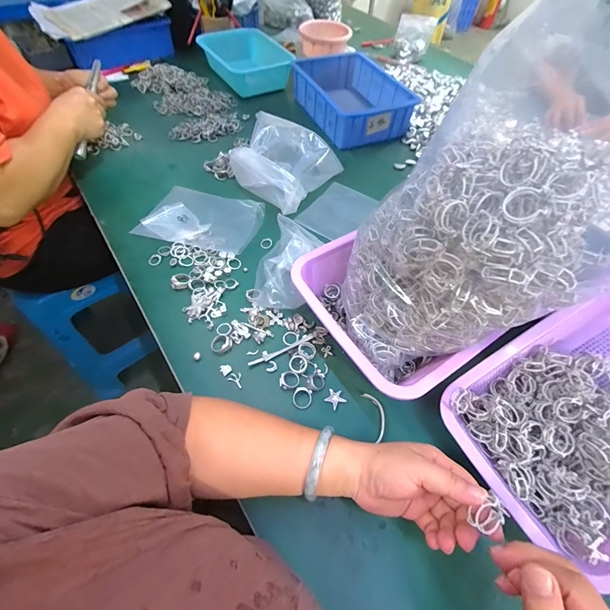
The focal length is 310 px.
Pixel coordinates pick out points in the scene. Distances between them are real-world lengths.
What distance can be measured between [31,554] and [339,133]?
761 mm

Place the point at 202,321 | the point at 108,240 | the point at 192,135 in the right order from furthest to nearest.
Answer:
the point at 192,135
the point at 108,240
the point at 202,321

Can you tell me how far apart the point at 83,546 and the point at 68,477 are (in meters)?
0.040

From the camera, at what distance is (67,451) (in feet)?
0.647

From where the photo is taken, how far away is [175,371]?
395mm

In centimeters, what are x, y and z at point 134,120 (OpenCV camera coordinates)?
(-40.8, -44.3, 73.5)

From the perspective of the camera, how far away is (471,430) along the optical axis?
330 mm

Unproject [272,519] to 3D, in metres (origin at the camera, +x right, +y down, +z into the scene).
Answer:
(-0.033, 0.217, 0.310)

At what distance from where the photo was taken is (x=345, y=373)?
40.5 centimetres

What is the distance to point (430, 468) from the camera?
25.2 cm

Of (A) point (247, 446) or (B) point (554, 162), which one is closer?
(A) point (247, 446)

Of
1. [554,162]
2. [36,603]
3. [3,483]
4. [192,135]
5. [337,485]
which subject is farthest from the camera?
[192,135]

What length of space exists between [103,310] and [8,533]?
855 millimetres

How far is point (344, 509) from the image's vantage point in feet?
1.047

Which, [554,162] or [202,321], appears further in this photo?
[554,162]

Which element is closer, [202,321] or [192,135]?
[202,321]

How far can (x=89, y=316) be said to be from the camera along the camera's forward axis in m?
0.850

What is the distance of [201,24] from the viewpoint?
0.899 metres

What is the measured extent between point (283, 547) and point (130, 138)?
81.5 centimetres

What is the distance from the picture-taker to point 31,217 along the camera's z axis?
0.592m

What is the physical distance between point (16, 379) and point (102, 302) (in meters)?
0.611

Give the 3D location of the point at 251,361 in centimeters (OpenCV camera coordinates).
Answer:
(-7.0, 7.5, 40.5)

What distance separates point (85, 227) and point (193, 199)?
28.5cm
